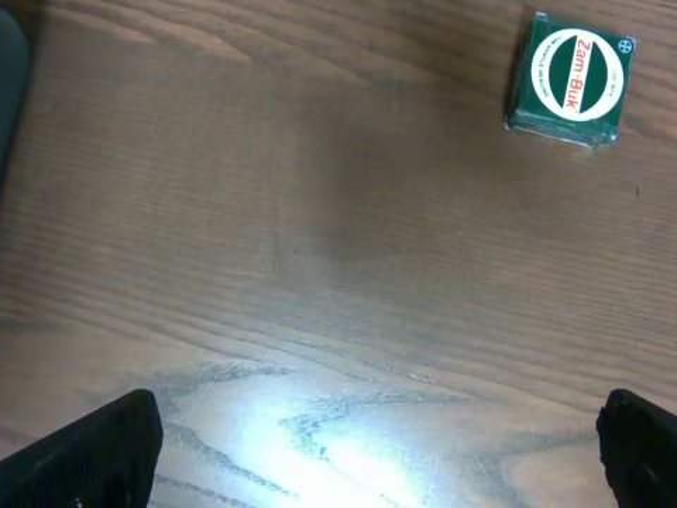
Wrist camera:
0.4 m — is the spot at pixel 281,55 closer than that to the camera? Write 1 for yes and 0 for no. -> 1
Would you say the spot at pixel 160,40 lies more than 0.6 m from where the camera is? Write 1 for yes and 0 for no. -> 0
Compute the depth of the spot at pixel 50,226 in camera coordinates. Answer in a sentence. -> From the lens, the spot at pixel 50,226 is about 0.294 m away.
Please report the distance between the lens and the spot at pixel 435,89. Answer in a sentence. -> The spot at pixel 435,89 lies at roughly 0.286 m from the camera.
